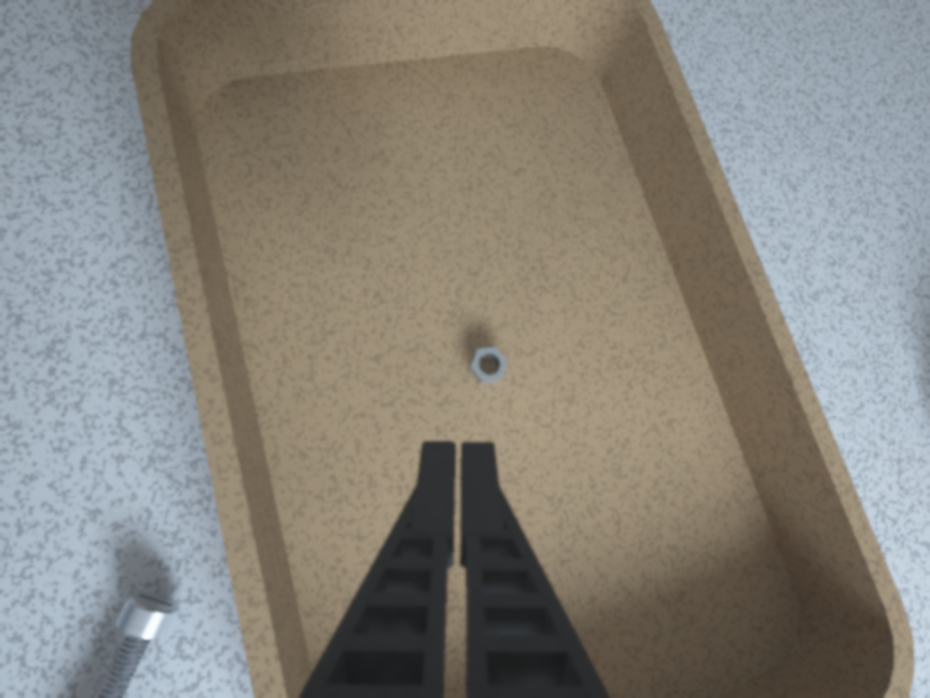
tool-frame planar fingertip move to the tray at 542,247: 4 cm right, then 4 cm up
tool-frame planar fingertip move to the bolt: 10 cm left, then 6 cm down
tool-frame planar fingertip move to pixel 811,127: 19 cm right, then 9 cm up
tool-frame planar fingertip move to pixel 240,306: 8 cm left, then 2 cm up
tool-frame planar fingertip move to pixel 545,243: 4 cm right, then 4 cm up
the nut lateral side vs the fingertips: Right
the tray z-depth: 21 cm
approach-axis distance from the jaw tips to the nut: 7 cm
